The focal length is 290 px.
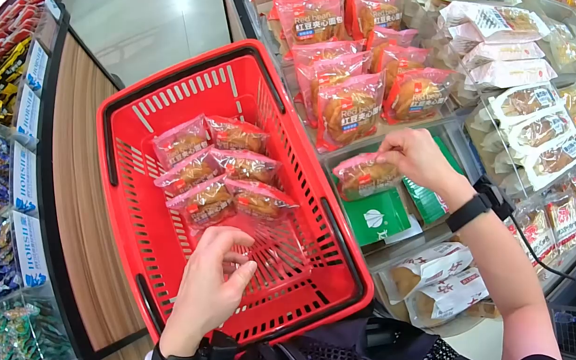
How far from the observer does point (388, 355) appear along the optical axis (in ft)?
0.921

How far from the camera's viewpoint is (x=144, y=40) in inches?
59.87

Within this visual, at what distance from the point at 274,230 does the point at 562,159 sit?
62.6 centimetres

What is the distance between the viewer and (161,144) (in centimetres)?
55.4

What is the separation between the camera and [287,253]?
0.617m

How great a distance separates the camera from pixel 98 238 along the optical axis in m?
0.818

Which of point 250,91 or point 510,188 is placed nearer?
point 510,188

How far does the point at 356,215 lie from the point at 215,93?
357 millimetres

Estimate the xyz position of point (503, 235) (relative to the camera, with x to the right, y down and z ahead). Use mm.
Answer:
(252, 61, 266)

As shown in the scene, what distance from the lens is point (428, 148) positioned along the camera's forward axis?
0.349 meters

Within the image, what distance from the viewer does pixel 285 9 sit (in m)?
0.459

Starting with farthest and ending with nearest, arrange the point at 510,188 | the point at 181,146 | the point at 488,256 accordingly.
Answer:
1. the point at 181,146
2. the point at 510,188
3. the point at 488,256

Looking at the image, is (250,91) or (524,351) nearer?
(524,351)

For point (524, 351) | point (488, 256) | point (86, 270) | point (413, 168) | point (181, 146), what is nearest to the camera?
point (524, 351)

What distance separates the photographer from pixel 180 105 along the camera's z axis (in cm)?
51.8

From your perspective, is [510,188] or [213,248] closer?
[213,248]

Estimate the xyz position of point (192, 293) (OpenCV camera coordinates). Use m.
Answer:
(-0.096, 0.108, 0.256)

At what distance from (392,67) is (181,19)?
163.0cm

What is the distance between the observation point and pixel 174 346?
0.234 m

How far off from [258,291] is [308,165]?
327mm

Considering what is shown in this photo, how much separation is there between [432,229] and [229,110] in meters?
0.487

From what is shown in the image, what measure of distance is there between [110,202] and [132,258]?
0.091m

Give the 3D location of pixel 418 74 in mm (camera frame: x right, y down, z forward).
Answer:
(212, -182, 428)
